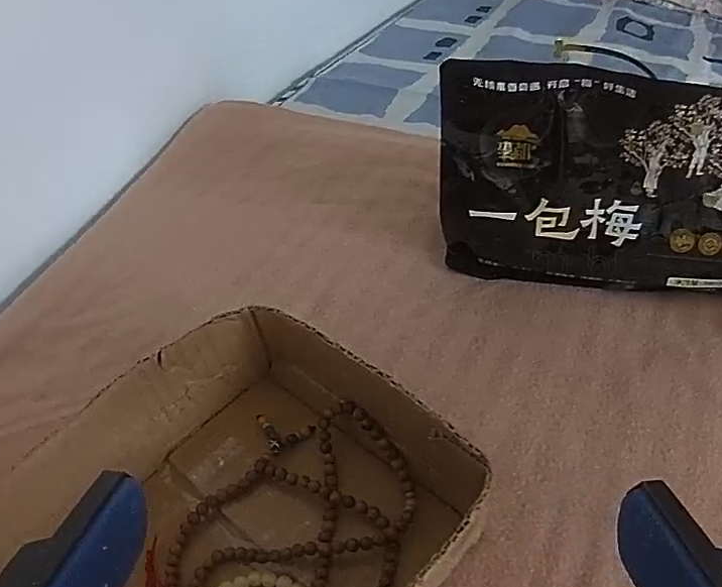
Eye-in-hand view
Operator: does the surface at (4,542) exceed 52 cm in distance from the camera
Robot: No
Operator: The surface at (143,479) — depth?
Robot: 31.8 cm from the camera.
Operator: What's the depth to the surface at (563,143)?
Robot: It's roughly 35.1 cm from the lens.
Operator: Pick the nearer of the surface at (104,421) and the surface at (420,90).
Robot: That's the surface at (104,421).
Operator: Depth to the surface at (190,355), please.
Robot: The surface at (190,355) sits about 31.9 cm away.
Operator: what depth is the surface at (710,212) at
Robot: Its depth is about 34.5 cm.
Operator: how far is it the surface at (563,143) to the surface at (710,212)
Robot: Roughly 10.6 cm in a straight line.
